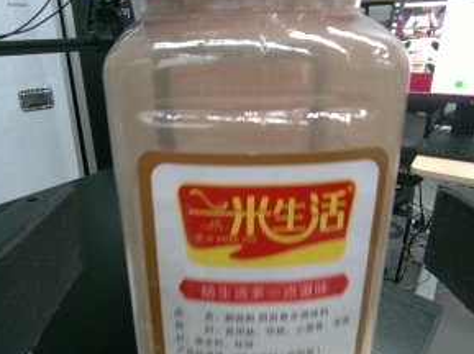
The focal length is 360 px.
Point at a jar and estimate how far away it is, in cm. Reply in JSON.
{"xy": [256, 74], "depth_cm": 7.3}
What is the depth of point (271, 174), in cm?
7.6
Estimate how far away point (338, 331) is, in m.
0.093
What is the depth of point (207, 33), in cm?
7.5
